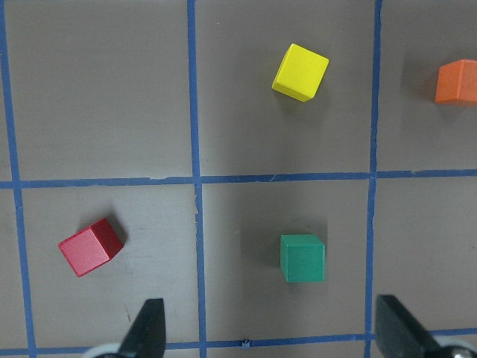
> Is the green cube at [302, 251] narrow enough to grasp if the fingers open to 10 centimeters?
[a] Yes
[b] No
a
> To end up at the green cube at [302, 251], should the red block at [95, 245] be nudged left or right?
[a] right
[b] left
a
